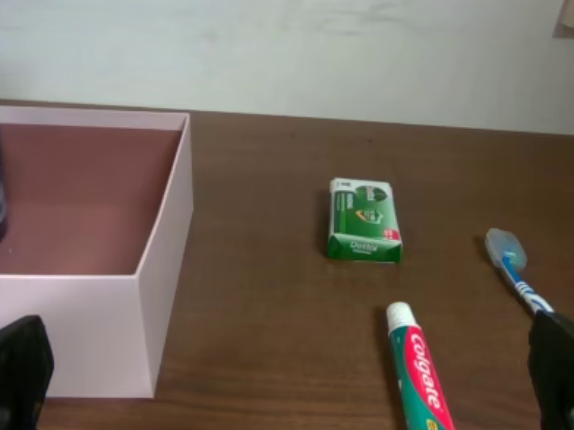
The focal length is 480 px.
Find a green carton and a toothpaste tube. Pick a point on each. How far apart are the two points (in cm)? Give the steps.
Green carton: at (362, 228), depth: about 37.4 cm
Toothpaste tube: at (431, 397), depth: about 25.4 cm
Offset across the image: about 7.7 cm
Depth offset = 37.4 - 25.4 = 12.0 cm
Total distance = sqrt(offset across the image^2 + depth offset^2) = sqrt(7.7^2 + 12.0^2) = 14.3 cm
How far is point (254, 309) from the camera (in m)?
0.326
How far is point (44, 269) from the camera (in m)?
0.349
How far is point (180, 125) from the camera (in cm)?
37.6
